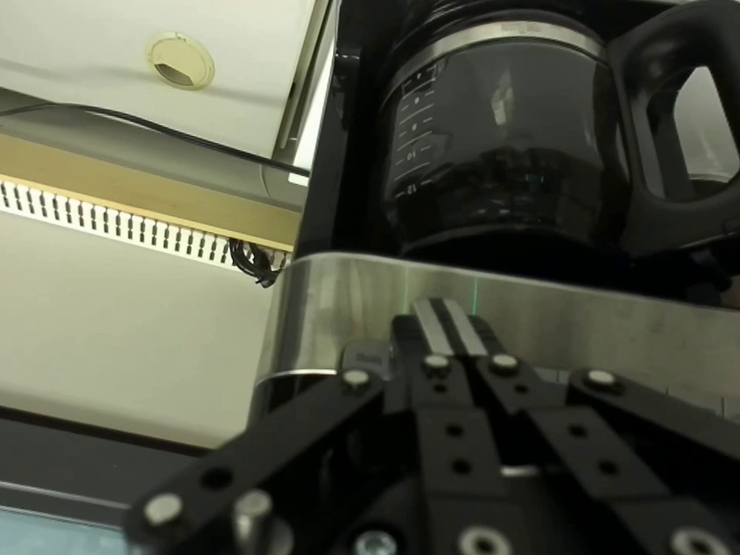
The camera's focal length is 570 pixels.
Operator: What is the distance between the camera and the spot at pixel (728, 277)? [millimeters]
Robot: Roughly 220 millimeters.
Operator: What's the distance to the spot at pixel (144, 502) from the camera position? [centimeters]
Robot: Around 8.6 centimeters.
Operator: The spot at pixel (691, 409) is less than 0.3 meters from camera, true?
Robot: yes
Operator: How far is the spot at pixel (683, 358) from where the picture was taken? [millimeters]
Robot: The spot at pixel (683, 358) sits about 181 millimeters away.
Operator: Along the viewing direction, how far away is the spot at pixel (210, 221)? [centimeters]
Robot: It's 57.4 centimeters away.
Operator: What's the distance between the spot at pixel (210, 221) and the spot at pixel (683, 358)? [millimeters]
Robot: Just about 479 millimeters.
